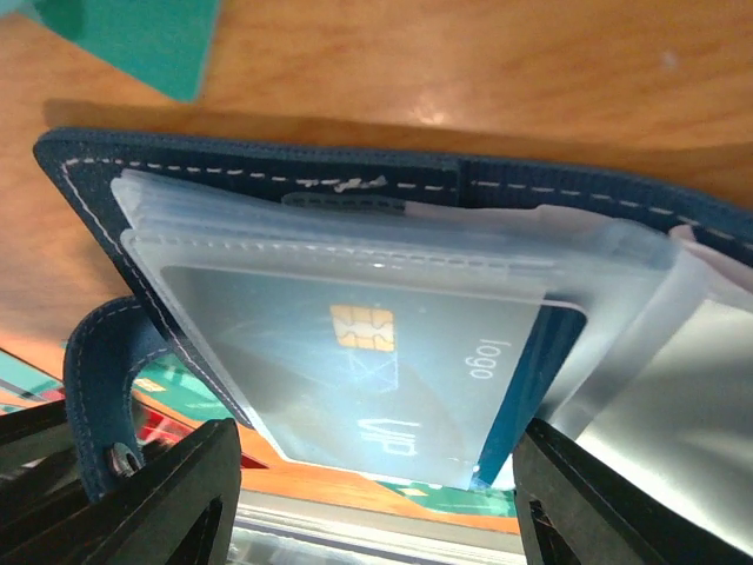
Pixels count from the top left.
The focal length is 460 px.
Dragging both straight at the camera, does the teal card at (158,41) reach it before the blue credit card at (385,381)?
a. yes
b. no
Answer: a
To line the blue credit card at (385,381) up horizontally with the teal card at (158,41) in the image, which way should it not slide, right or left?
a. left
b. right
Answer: b
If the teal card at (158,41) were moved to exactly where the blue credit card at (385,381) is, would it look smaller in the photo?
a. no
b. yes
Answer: b
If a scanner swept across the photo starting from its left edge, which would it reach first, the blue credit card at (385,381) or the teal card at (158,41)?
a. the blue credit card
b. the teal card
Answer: b
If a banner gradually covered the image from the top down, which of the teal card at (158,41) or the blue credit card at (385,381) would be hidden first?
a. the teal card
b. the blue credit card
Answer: a
